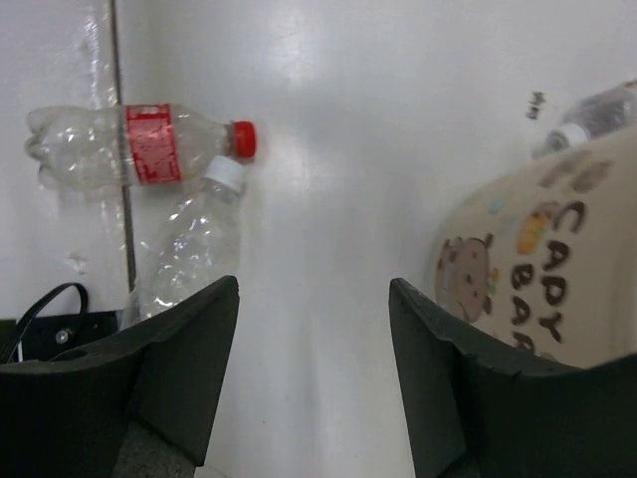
The camera is separated from the spot at pixel x=270, y=66 by 34.7 centimetres.
The estimated depth of the spot at pixel x=244, y=178 from the camera is 31.2 centimetres.
Measured from the camera, the closer of the spot at pixel x=466, y=414 and the spot at pixel x=541, y=72 is the spot at pixel x=466, y=414.
The photo places the spot at pixel x=511, y=150 at a depth of 37.8 centimetres.
The spot at pixel x=363, y=180 lies at roughly 35.8 centimetres from the camera.
